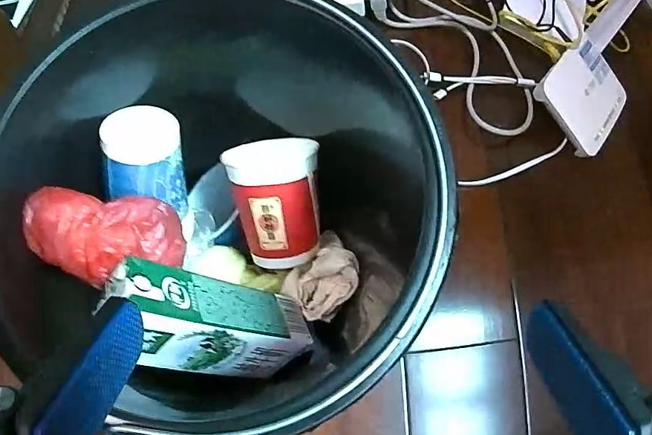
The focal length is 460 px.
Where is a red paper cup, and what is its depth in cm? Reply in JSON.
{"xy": [273, 175], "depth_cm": 29.8}
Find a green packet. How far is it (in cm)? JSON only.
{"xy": [207, 326], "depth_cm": 22.9}
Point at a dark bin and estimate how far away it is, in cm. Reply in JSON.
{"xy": [244, 57], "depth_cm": 28.6}
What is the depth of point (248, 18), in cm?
25.7
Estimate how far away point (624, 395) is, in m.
0.064
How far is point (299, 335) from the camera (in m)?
0.284
